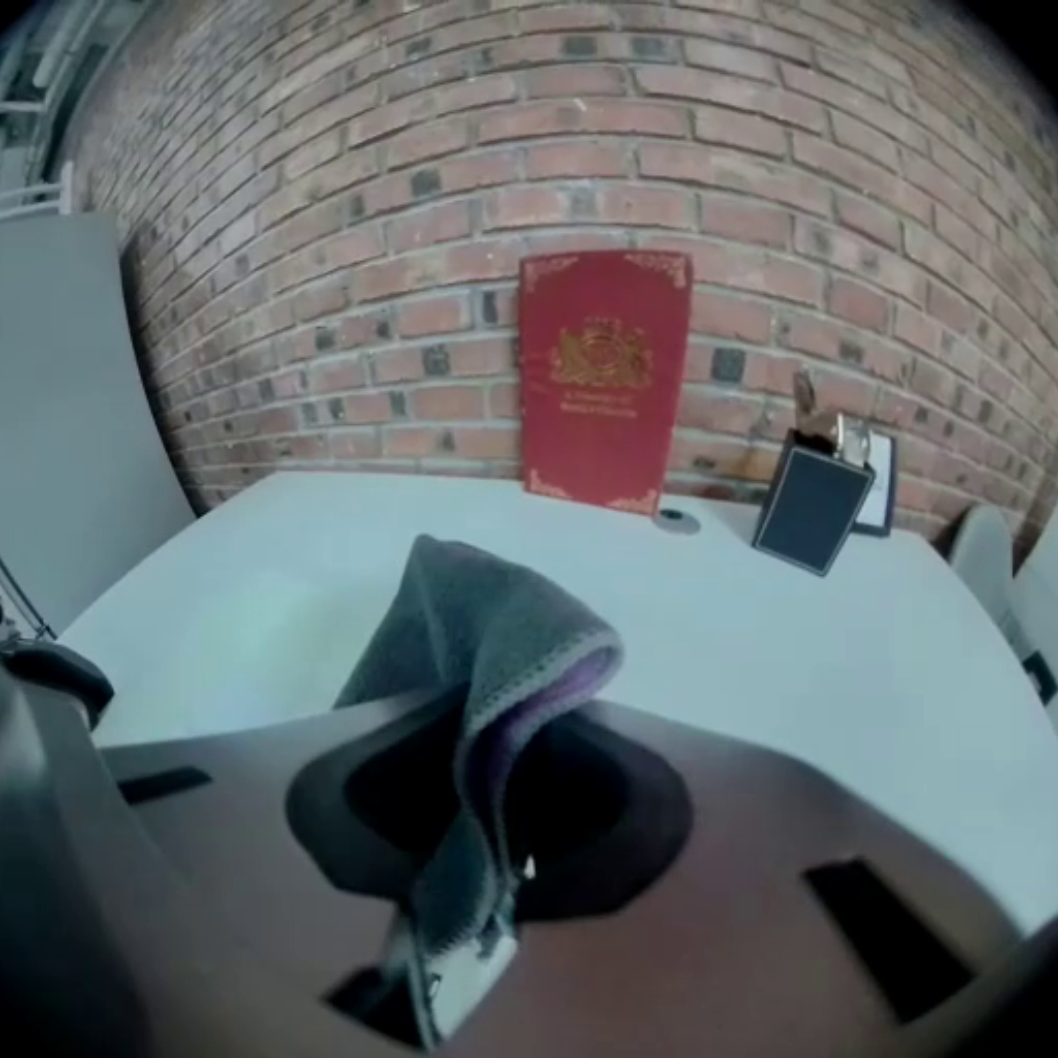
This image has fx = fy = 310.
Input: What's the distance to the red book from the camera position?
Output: About 27.5 cm.
